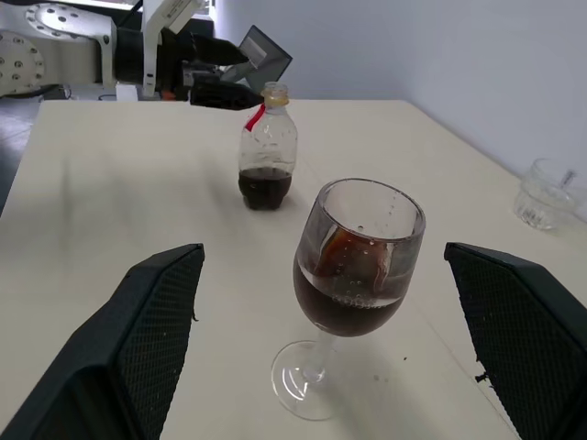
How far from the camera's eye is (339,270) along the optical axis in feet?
0.624

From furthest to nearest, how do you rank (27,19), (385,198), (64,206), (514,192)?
(514,192)
(64,206)
(27,19)
(385,198)

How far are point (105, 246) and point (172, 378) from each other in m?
0.339

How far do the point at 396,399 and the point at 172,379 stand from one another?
0.265m

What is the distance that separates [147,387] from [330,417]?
9.63 inches

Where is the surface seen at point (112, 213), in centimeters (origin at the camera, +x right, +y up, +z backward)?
(-20.2, 0.8, -41.5)

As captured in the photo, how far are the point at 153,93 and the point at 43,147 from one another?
0.260m

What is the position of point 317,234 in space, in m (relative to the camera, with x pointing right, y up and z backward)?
(0.017, -0.008, -0.198)

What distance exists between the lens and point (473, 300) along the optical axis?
8.9 centimetres

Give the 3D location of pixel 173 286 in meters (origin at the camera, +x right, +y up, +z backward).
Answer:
(-0.025, -0.015, -0.080)

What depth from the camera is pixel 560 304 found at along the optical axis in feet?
0.214

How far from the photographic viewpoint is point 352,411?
27.8 centimetres

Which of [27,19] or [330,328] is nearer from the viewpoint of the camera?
[330,328]

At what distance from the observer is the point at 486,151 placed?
721 millimetres

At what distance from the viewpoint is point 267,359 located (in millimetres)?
301

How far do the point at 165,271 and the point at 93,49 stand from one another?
0.326 meters

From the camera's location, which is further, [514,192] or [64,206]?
[514,192]

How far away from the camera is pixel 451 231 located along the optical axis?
48.7 centimetres

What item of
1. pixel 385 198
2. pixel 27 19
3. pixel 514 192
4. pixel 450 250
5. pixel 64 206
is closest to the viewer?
pixel 450 250

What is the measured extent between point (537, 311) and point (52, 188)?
1.650ft

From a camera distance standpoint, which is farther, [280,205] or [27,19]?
[280,205]

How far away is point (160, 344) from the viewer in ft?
0.234

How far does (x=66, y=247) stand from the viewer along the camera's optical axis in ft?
1.204
